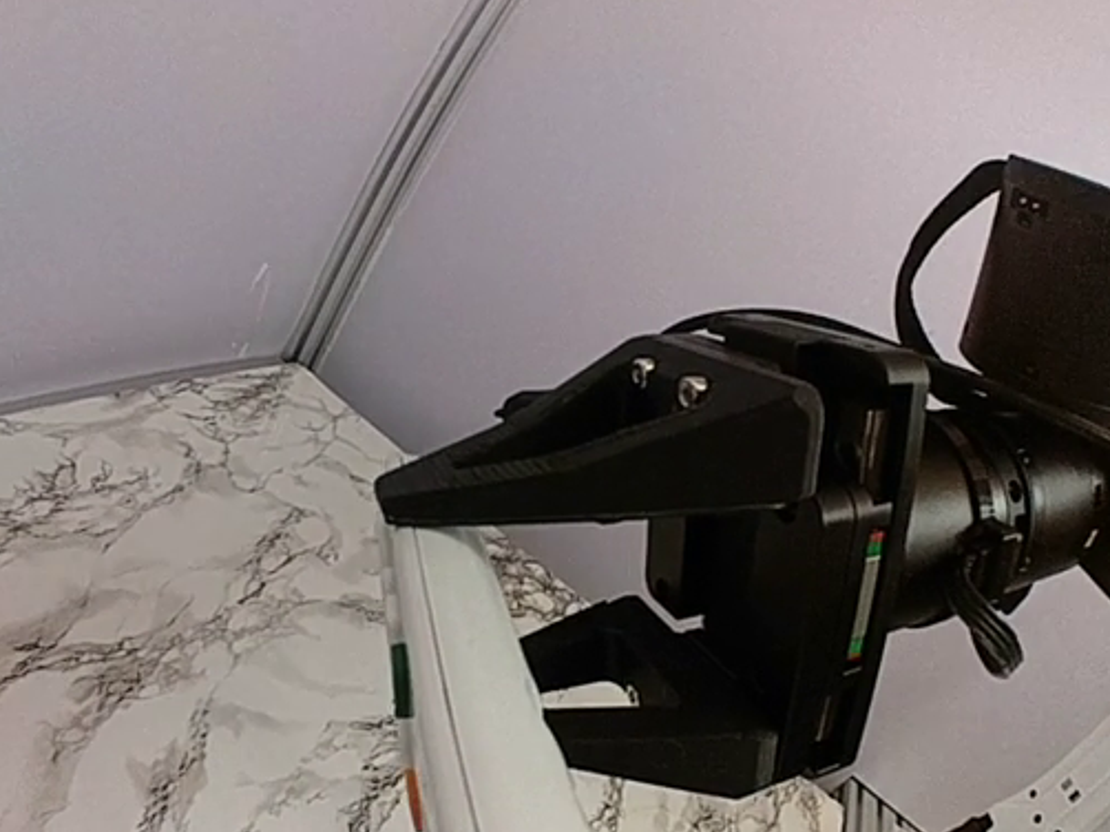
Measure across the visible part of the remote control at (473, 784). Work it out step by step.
Physical size ≈ 1.8 cm
Edge pixels: (421, 796), (564, 764)
Size in the image = sqrt((564 - 421)^2 + (796 - 764)^2) = 147 px
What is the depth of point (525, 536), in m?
0.718
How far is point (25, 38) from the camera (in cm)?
30.5
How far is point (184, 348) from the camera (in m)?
0.622
